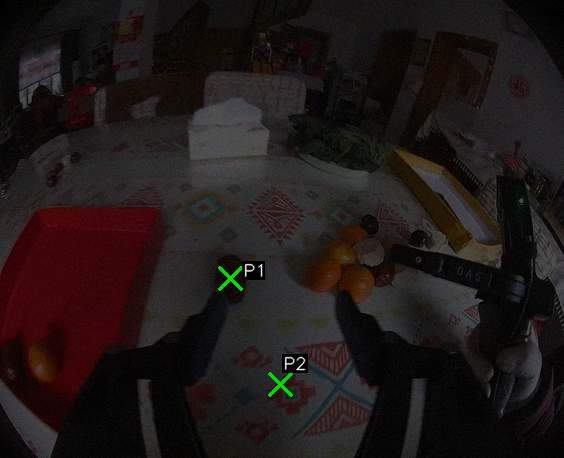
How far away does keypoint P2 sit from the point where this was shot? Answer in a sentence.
Keypoint P2 is at a depth of 14.0 centimetres.

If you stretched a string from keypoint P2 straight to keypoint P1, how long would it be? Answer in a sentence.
Between keypoint P2 and keypoint P1, the distance is 9.6 centimetres.

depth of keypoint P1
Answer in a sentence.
The camera sees keypoint P1 at a depth of 17.5 centimetres.

